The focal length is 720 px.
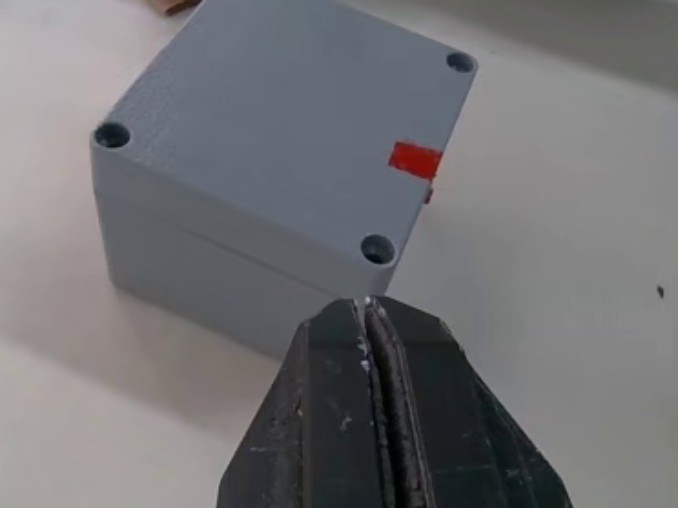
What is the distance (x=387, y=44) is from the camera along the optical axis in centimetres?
18.8

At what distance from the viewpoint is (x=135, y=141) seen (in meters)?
0.153

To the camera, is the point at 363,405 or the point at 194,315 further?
the point at 194,315

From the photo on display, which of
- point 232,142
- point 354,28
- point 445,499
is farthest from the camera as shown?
point 354,28

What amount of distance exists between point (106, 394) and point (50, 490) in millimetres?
27

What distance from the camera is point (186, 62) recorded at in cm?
16.9

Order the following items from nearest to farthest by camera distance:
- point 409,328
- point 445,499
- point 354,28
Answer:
1. point 445,499
2. point 409,328
3. point 354,28

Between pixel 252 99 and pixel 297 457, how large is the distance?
11.5 cm

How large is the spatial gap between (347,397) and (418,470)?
0.036 feet

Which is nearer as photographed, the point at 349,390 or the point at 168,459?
the point at 349,390

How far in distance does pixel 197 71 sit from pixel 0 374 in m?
0.090

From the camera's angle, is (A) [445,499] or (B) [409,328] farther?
(B) [409,328]

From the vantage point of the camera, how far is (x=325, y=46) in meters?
0.182

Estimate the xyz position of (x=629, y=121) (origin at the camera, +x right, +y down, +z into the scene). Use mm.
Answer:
(110, -50, 278)

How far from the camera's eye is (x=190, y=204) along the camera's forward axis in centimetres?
15.4

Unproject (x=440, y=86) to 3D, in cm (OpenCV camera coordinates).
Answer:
(2.5, -4.2, 18.3)

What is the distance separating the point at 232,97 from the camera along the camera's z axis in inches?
6.53

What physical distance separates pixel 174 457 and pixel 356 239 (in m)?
0.073

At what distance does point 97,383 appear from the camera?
18.0cm

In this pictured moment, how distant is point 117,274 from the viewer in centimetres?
18.8

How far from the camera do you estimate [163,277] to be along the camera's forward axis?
0.181 m

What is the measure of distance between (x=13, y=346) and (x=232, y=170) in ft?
0.257

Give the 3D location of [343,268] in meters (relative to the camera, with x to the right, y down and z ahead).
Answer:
(0.001, 0.003, 0.152)
